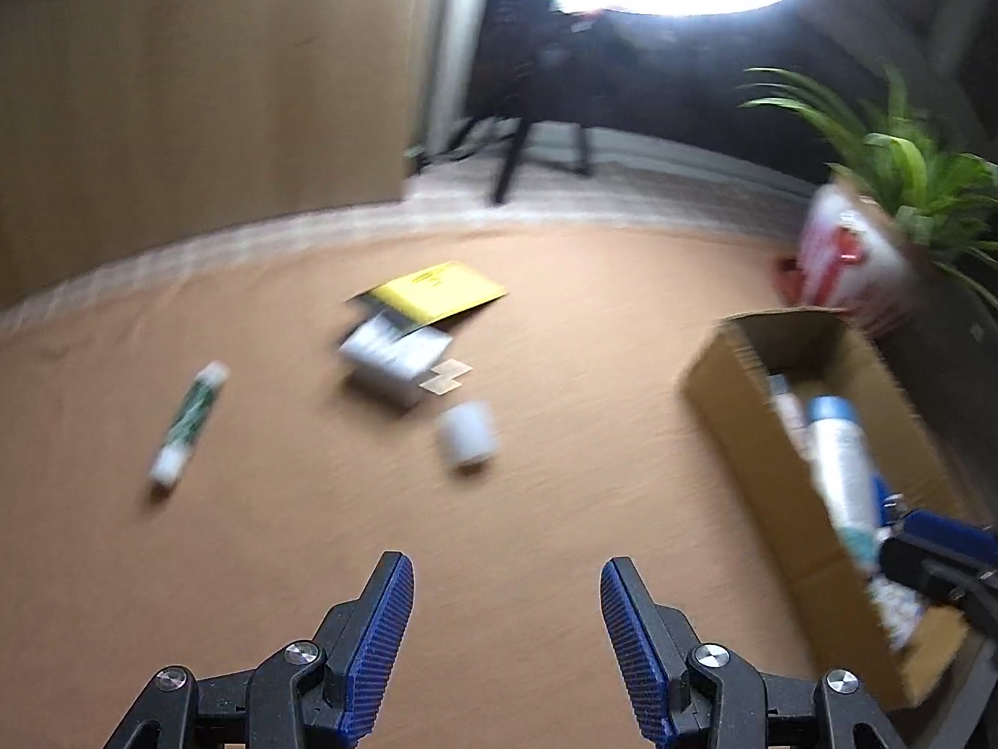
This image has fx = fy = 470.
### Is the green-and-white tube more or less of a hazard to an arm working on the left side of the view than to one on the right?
More

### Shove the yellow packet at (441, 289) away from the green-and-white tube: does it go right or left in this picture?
Right

